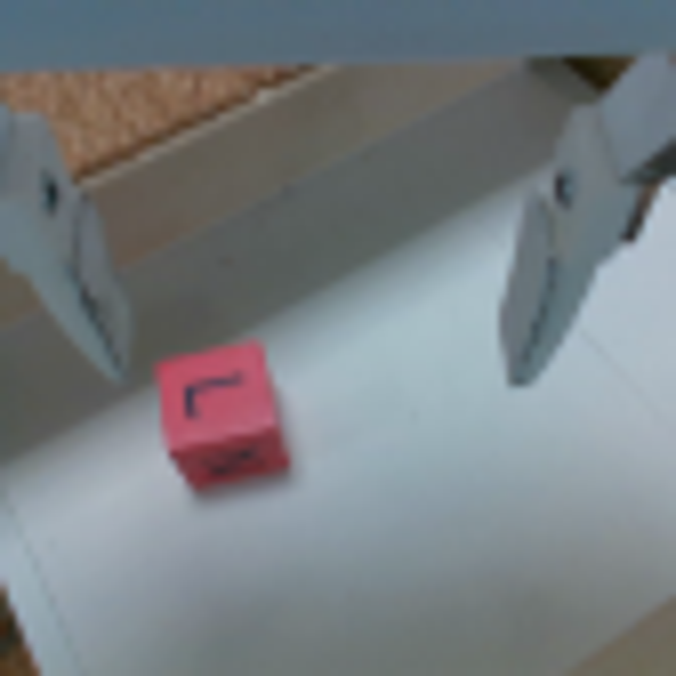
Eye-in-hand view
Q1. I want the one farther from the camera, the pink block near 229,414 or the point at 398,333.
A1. The point at 398,333

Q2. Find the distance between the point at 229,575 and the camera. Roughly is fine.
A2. 27cm

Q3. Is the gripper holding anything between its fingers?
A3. No, the gripper isn't holding anything.

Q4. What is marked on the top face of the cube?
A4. A dark L-shaped mark

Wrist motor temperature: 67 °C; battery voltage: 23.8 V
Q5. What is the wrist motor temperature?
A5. 67 °C

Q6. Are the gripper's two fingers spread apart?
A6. Yes, the two fingers are spread wide apart.

